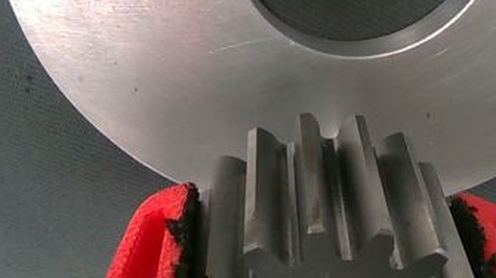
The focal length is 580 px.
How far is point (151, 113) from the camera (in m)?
0.12
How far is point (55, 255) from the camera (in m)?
0.15
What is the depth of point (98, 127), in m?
0.12
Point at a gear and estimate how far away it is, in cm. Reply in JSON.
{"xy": [336, 271], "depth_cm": 7.5}
